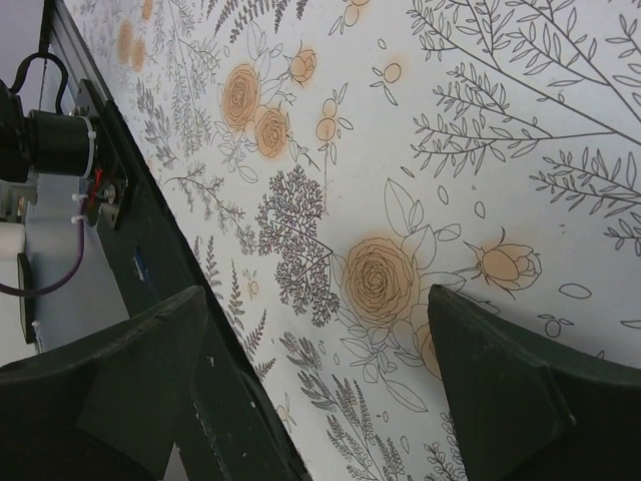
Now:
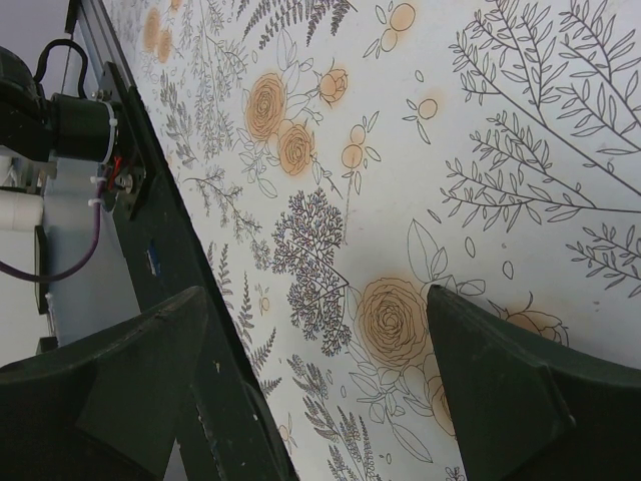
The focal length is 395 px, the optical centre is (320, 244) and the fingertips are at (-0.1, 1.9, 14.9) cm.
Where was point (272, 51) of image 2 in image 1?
[243, 43]
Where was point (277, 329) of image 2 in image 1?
[268, 310]
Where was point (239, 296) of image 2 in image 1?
[228, 284]
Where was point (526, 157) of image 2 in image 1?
[486, 101]
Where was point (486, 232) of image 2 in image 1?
[456, 178]
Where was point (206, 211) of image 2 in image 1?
[190, 208]
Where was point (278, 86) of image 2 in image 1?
[251, 75]
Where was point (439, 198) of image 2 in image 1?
[410, 154]
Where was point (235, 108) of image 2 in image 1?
[211, 103]
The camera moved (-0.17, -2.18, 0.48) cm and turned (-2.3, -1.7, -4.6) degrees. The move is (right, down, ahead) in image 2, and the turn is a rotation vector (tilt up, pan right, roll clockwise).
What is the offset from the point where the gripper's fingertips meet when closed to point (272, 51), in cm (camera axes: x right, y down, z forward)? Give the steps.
In image 1: (243, 43)
Lens distortion: small
Corrected for the turn = (243, 43) rotated by (2.3, 1.7, 4.6) degrees = (271, 18)
Shift in y = 18 - 51 = -33 px
Pixels from centre = 18 - 244 = -226 px
Depth = (focal length × move down - pixels from centre × move ahead) / shift = (395 × (-2.18) - (-226) × 0.48) / (-33) = (-861.1 - (-108.48)) / (-33) = -752.62 / (-33) = 22.8 cm
Right of the camera ≈ -2.8 cm
Down from the camera ≈ -11.3 cm
From the fingertips = (right, down, depth) - fingertips = (-2.8, -11.3, 22.8) - (-0.1, 1.9, 14.9) = (-2.7, -13.2, 7.9) cm
Would closing now pinch that exact spot? no
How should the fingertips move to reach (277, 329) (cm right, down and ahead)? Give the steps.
In image 1: (268, 310)
Lens distortion: small
Corrected for the turn = (268, 310) rotated by (2.3, 1.7, 4.6) degrees = (276, 290)
Shift in y = 290 - 329 = -39 px
Pixels from centre = 290 - 244 = 46 px
Depth = (focal length × move down - pixels from centre × move ahead) / shift = (395 × (-2.18) - 46 × 0.48) / (-39) = (-861.1 - 22.08) / (-39) = -883.18 / (-39) = 22.6 cm
Right of the camera = (x - centre x) × depth / focal length = (277 - 320) × 22.6 / 395 = -2.5 cm
Down from the camera = (y - centre y) × depth / focal length = (329 - 244) × 22.6 / 395 = 4.9 cm
From the fingertips = (right, down, depth) - fingertips = (-2.5, 4.9, 22.6) - (-0.1, 1.9, 14.9) = (-2.4, 3.0, 7.7) cm
Would closing now pinch that exact spot? no
